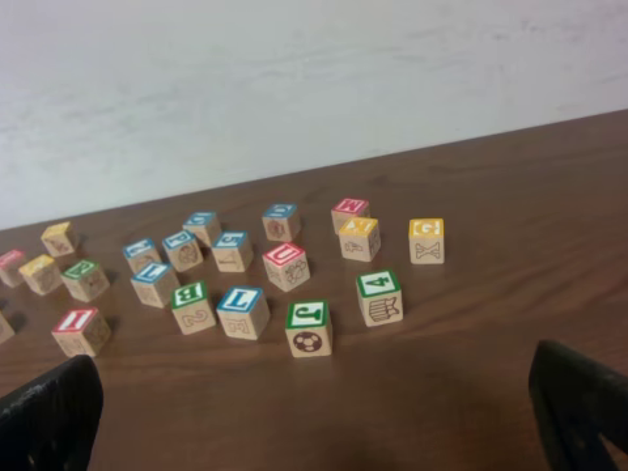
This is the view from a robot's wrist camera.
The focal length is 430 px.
To put the red-faced cube near x=287, y=263 where the yellow block near x=427, y=228 is, should it go right or left in the photo?
Answer:
right
The gripper stays where it is. In which sideways direction in the picture should the yellow-faced cube near x=359, y=236 be moved to line up with it?
Answer:
left
Advancing 0.1 m: do the gripper fingertips stop short of the yellow block near x=427, y=228? Reply YES or NO.
Answer:
YES.
Will the fingertips stop short of the red-faced cube near x=287, y=263 if the gripper is pushed forward 0.61 m? Reply YES or NO.
Answer:
NO.
